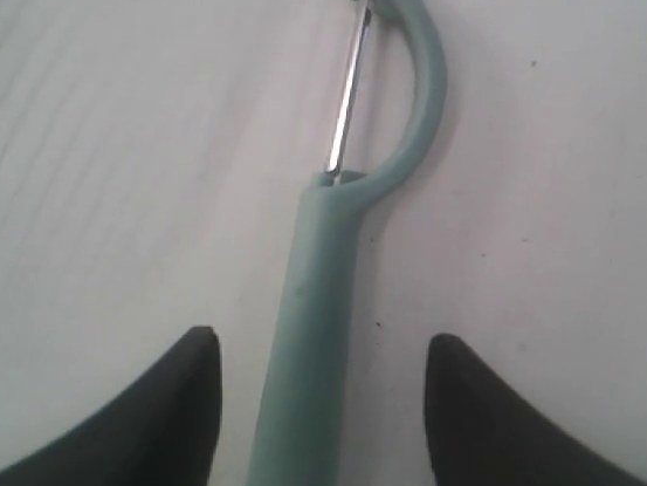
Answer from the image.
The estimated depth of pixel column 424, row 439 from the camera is 6.6 in.
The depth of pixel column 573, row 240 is 6.6 in.
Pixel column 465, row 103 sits 6.5 in from the camera.
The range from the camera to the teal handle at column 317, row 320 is 5.9 in.
